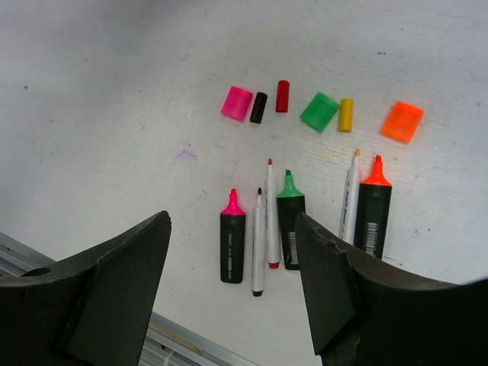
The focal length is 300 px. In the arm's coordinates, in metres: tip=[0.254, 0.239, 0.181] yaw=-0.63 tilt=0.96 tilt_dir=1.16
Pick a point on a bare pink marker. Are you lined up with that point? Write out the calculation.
Bare pink marker: at (232, 216)
Going straight down, the gripper lands at: (283, 210)
Offset right in the image ≈ -0.052 m
Offset up in the image ≈ -0.007 m
Image right, in the arm's axes = (cos(yaw), sin(yaw)) = (cos(-0.63), sin(-0.63)) = (0.808, -0.589)
Image up, in the arm's axes = (-sin(yaw), cos(yaw)) = (0.589, 0.808)
Move = offset right * image right + offset up * image up = -0.052 * (0.808, -0.589) + (-0.007) * (0.589, 0.808) = (-0.046, 0.025) m
Target = tip + move = (0.254, 0.239) + (-0.046, 0.025) = (0.208, 0.264) m
Length of the move = sqrt((-0.046)^2 + 0.025^2) = 0.052 m
Lined up (within 0.02 m)? 0.052 >= 0.02, so no
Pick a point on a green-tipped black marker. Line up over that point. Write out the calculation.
Green-tipped black marker: at (290, 200)
Going straight down, the gripper lands at: (283, 210)
Offset right in the image ≈ 0.008 m
Offset up in the image ≈ 0.011 m
Image right, in the arm's axes = (cos(yaw), sin(yaw)) = (cos(-0.63), sin(-0.63)) = (0.808, -0.589)
Image up, in the arm's axes = (-sin(yaw), cos(yaw)) = (0.589, 0.808)
Move = offset right * image right + offset up * image up = 0.008 * (0.808, -0.589) + 0.011 * (0.589, 0.808) = (0.013, 0.004) m
Target = tip + move = (0.254, 0.239) + (0.013, 0.004) = (0.267, 0.243) m
Length of the move = sqrt(0.013^2 + 0.004^2) = 0.014 m
Lined up to begin with (within 0.02 m)? 0.014 < 0.02, so yes
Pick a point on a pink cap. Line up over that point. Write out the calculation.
Pink cap: at (238, 102)
Going straight down, the gripper lands at: (283, 210)
Offset right in the image ≈ -0.047 m
Offset up in the image ≈ 0.112 m
Image right, in the arm's axes = (cos(yaw), sin(yaw)) = (cos(-0.63), sin(-0.63)) = (0.808, -0.589)
Image up, in the arm's axes = (-sin(yaw), cos(yaw)) = (0.589, 0.808)
Move = offset right * image right + offset up * image up = -0.047 * (0.808, -0.589) + 0.112 * (0.589, 0.808) = (0.028, 0.118) m
Target = tip + move = (0.254, 0.239) + (0.028, 0.118) = (0.282, 0.357) m
Length of the move = sqrt(0.028^2 + 0.118^2) = 0.121 m
Lined up to begin with (within 0.02 m)? 0.121 >= 0.02, so no
